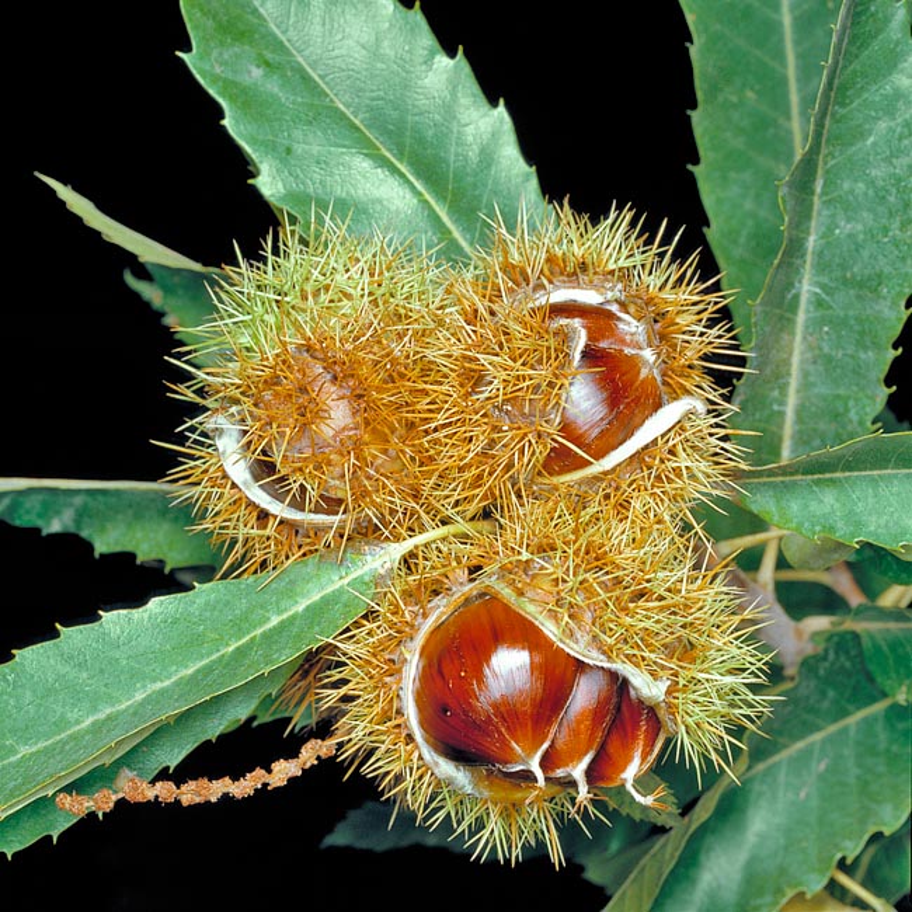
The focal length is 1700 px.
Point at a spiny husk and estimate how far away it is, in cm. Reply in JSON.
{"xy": [587, 615], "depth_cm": 28.0}
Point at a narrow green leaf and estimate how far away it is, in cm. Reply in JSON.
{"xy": [121, 230], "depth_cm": 32.0}
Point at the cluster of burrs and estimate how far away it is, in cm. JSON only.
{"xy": [515, 488], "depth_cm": 29.1}
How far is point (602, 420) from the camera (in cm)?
28.4
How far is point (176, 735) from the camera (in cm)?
29.8
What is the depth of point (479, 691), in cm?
28.0
